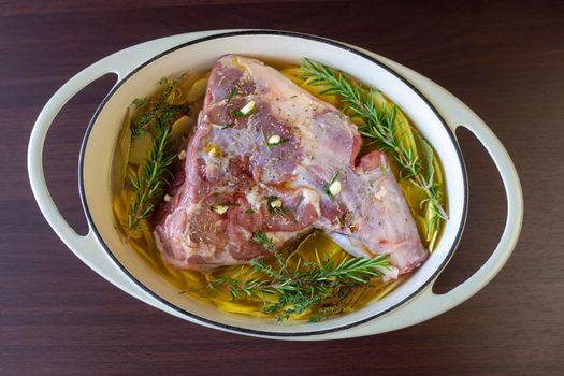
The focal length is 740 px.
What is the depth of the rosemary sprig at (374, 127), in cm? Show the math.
Edge pixels: (304, 58), (438, 231)
Actual size ≈ 19.4 cm
Size in the image = √((438 - 304)² + (231 - 58)²) = 219 px
Depth = focal length · actual size / size in the image = 740 · 19.4 / 219 = 65.6 cm
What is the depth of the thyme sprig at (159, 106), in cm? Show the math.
Edge pixels: (184, 75), (133, 138)
Actual size ≈ 7.3 cm
Size in the image = √((184 - 133)² + (138 - 75)²) = 81 px
Depth = focal length · actual size / size in the image = 740 · 7.3 / 81 = 66.7 cm
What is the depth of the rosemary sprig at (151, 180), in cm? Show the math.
Edge pixels: (175, 120), (127, 229)
Actual size ≈ 10.5 cm
Size in the image = √((175 - 127)² + (229 - 120)²) = 119 px
Depth = focal length · actual size / size in the image = 740 · 10.5 / 119 = 65.3 cm
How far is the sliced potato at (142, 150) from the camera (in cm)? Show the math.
Edge pixels: (148, 133), (132, 164)
Actual size ≈ 3.1 cm
Size in the image = √((148 - 132)² + (164 - 133)²) = 35 px
Depth = focal length · actual size / size in the image = 740 · 3.1 / 35 = 65.5 cm
